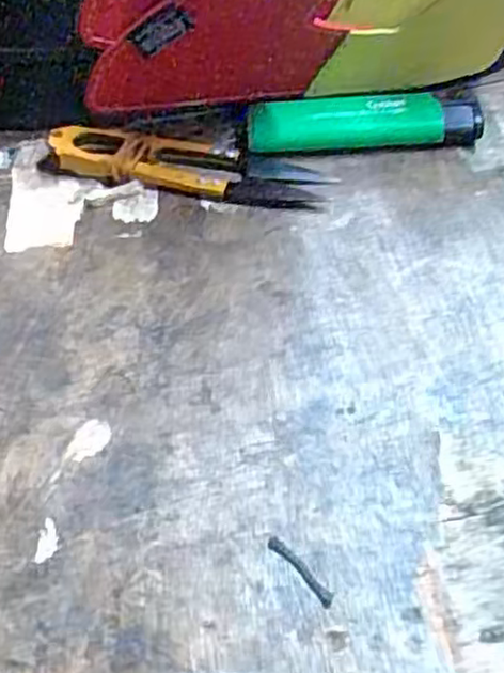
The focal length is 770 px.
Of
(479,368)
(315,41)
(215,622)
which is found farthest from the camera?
(315,41)

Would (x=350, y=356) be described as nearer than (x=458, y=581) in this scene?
No

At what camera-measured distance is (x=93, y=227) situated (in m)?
0.259

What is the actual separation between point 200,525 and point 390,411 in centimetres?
5.8

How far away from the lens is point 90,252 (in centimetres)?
25.1

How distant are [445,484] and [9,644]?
0.109 m

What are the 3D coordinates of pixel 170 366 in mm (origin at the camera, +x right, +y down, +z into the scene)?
(-23, 9, 219)

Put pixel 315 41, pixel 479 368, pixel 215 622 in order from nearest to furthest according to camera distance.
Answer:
pixel 215 622 < pixel 479 368 < pixel 315 41

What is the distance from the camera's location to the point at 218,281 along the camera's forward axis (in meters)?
0.240

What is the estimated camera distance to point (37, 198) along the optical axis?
0.888 ft

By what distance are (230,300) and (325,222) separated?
1.76 inches

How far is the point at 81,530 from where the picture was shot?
19.0 centimetres

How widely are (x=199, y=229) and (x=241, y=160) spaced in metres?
0.033

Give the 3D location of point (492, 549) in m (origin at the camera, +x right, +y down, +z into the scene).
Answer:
(0.055, 0.049, 0.182)

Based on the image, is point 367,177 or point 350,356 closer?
point 350,356

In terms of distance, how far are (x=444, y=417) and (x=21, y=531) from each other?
0.365 feet

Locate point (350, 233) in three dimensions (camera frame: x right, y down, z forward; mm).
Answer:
(32, -33, 249)

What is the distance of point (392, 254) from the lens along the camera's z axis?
0.799ft

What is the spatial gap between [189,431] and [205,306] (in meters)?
0.044

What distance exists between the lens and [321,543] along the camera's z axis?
7.30 inches

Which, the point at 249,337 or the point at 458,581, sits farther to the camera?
the point at 249,337

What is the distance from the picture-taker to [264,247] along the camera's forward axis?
248 mm

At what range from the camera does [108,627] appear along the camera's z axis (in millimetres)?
175
